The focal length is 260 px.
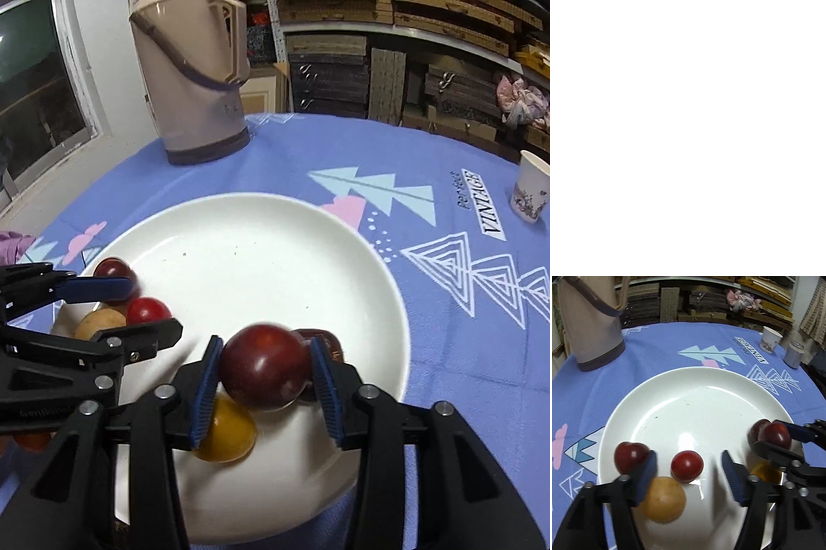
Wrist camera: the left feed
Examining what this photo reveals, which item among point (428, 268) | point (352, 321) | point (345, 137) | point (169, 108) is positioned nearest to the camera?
point (352, 321)

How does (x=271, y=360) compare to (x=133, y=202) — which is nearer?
(x=271, y=360)

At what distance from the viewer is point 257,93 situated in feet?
3.455

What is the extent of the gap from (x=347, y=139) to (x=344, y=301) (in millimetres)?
331

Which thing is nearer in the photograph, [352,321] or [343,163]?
[352,321]

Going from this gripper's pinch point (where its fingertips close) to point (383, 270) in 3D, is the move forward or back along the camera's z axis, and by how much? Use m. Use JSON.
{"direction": "forward", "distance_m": 0.023}

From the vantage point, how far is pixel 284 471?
4.15 inches

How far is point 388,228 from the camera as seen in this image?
0.234m

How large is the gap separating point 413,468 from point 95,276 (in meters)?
0.241

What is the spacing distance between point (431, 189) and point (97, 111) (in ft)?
4.834

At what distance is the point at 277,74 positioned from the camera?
0.962 m

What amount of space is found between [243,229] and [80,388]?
183 millimetres

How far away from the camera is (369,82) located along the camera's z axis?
0.902m

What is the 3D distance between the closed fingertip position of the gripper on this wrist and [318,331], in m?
0.031

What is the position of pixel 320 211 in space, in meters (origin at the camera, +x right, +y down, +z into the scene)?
(0.036, -0.049, 0.193)

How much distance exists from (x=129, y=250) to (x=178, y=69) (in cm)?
27.0

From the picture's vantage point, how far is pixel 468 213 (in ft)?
0.786

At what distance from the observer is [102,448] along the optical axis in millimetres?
48

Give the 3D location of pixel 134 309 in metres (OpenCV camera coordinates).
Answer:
(-0.094, 0.023, 0.156)

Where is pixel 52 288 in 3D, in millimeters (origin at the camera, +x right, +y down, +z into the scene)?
(-141, 8, 121)

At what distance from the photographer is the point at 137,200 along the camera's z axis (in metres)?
0.332

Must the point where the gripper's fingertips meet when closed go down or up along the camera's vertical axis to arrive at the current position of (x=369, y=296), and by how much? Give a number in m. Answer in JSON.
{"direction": "up", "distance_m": 0.025}

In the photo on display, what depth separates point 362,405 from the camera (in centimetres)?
7.0

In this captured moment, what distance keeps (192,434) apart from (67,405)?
4.9cm

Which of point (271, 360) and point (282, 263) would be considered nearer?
point (271, 360)

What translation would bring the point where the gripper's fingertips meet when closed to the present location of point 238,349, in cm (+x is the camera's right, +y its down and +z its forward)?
(-1.1, -0.9, -3.0)

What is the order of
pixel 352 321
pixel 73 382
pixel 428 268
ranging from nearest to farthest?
pixel 73 382, pixel 352 321, pixel 428 268
